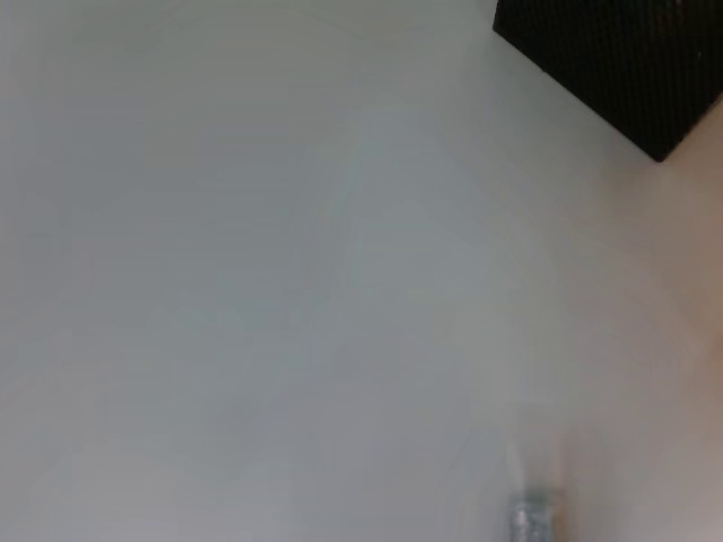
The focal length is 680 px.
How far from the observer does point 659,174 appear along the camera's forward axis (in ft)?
0.704

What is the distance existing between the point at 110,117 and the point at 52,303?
0.063 metres

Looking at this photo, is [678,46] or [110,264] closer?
[678,46]

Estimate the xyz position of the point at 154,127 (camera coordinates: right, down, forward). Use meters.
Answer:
(-0.070, -0.048, 0.225)

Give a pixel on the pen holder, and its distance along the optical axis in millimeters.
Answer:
(616, 69), 197 millimeters

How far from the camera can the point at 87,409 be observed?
203 millimetres

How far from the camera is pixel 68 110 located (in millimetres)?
227

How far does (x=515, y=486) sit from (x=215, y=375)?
3.63 inches

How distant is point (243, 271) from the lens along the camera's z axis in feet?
0.694

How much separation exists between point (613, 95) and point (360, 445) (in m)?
0.128

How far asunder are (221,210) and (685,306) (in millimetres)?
144

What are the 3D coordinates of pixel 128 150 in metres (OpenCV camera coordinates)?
(-0.078, -0.039, 0.223)

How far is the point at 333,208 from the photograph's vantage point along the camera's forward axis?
216 mm

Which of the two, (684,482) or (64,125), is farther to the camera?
(64,125)

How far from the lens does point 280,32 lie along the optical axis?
0.762 feet

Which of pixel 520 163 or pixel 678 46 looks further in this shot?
pixel 520 163

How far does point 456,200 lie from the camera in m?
0.215

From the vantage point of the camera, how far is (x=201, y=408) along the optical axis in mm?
201
